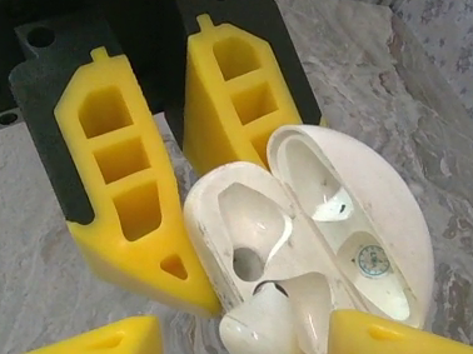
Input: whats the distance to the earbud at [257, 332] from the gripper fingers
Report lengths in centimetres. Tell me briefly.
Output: About 1.1 centimetres.
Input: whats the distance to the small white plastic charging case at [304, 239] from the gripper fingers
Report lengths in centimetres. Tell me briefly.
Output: About 2.2 centimetres.
